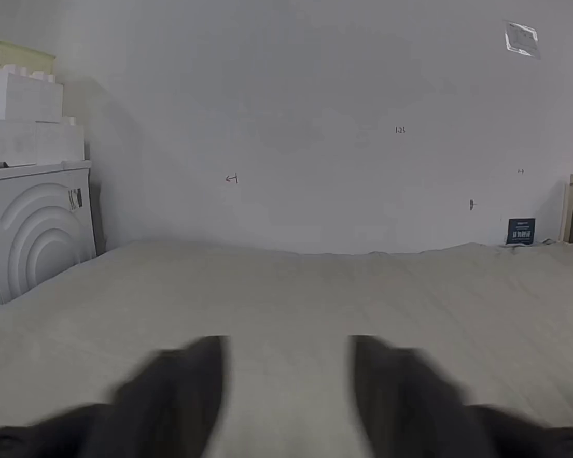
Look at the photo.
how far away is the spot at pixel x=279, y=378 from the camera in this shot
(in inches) It's roughly 16.3 in from the lens.
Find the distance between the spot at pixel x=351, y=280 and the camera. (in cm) The spot at pixel x=351, y=280 sits about 79.4 cm away.
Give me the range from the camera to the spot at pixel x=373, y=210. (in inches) 43.2 in from the camera.
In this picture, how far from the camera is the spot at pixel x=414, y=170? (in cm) Roughly 105.5 cm from the viewpoint.
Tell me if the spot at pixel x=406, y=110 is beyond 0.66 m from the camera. yes
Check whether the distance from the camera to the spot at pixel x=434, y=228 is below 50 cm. no
